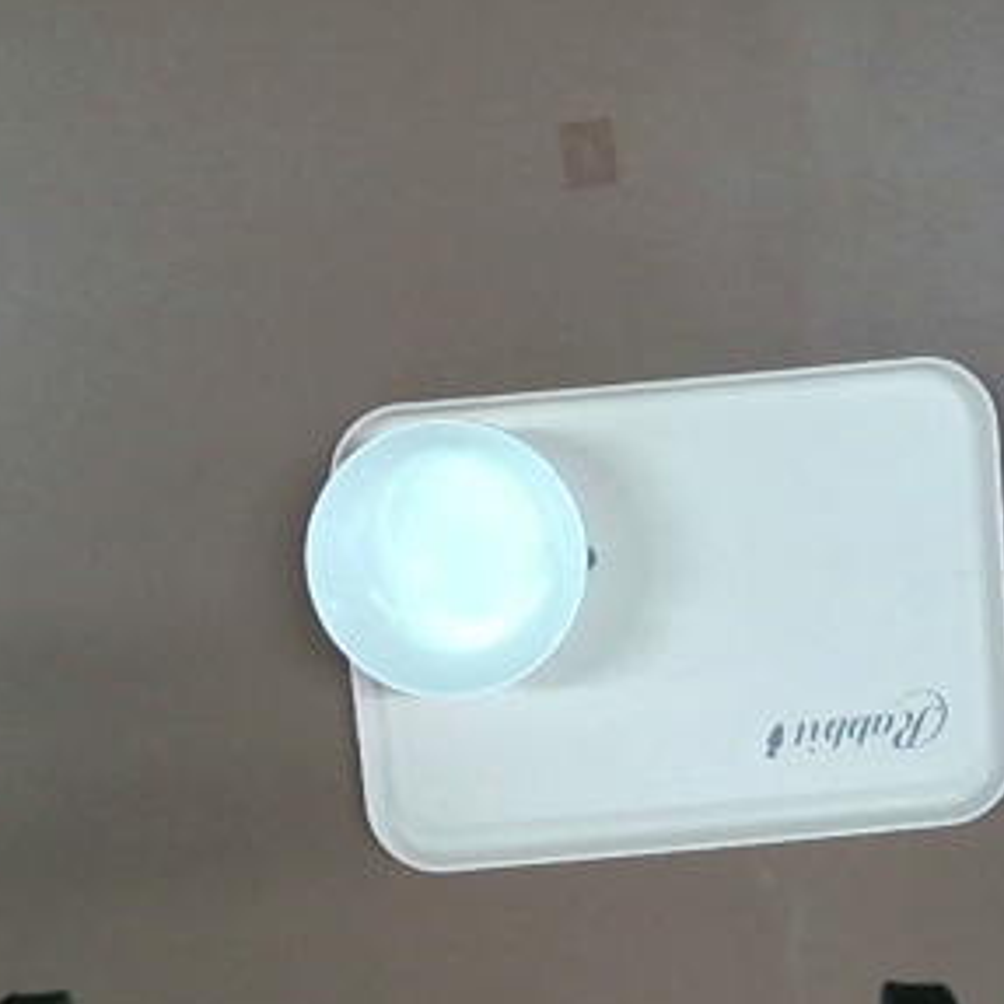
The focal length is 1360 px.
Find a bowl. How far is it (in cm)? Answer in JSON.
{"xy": [446, 554], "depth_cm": 61.1}
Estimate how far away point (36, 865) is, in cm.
64.2
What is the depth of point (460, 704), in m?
0.64
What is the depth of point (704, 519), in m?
0.63
